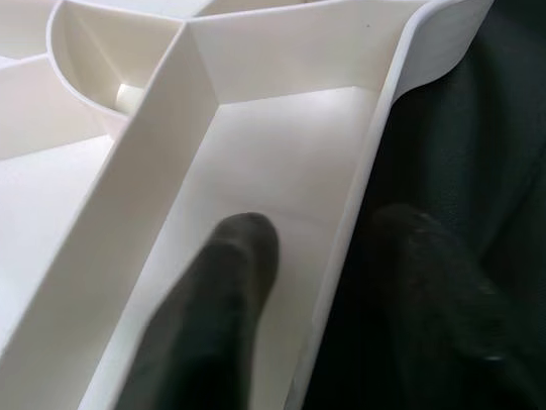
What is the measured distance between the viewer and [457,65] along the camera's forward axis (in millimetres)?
126

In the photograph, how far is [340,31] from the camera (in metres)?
0.106

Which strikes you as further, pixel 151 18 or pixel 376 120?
pixel 151 18

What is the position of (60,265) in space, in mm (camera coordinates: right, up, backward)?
(-47, -13, -92)

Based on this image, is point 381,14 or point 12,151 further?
point 12,151

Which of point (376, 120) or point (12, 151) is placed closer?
point (376, 120)

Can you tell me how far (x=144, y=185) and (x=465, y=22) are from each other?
0.095 m

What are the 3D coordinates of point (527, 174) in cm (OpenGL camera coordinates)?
(6.8, 0.8, -10.7)

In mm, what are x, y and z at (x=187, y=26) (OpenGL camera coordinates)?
(-25, 52, -118)

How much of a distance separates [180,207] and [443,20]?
9.0cm

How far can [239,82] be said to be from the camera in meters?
0.134

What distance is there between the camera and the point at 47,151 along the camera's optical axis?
5.83 inches

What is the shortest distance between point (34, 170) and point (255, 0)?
0.096 meters

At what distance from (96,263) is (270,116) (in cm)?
7.1

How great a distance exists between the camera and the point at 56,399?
100 millimetres

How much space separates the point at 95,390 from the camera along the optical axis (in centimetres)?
10.9

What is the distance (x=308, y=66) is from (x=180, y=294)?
0.254 ft

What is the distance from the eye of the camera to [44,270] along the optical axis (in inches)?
3.52

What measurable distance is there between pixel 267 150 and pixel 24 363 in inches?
3.37

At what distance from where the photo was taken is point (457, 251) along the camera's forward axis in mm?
83

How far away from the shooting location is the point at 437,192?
0.363 ft
